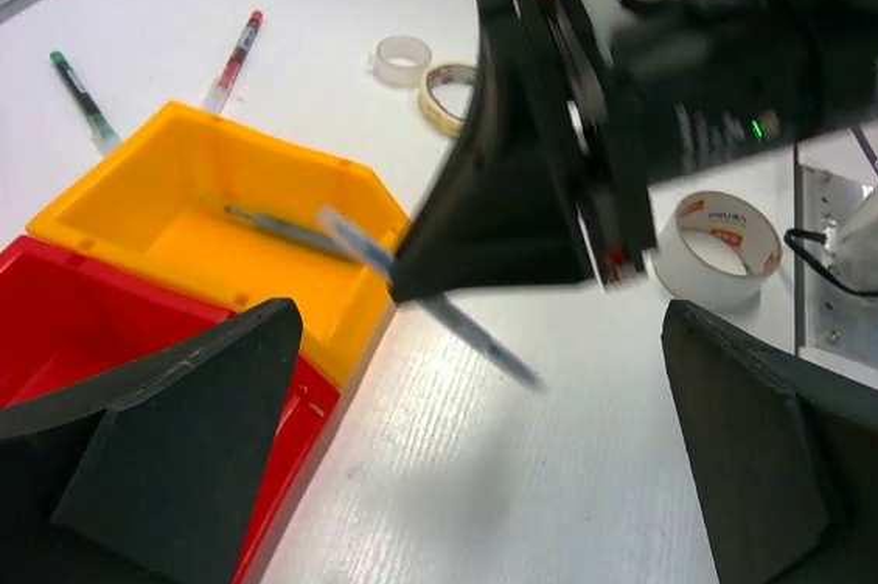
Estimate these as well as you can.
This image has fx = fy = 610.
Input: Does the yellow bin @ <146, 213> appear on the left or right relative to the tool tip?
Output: left
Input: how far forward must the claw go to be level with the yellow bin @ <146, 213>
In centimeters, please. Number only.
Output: 17.8
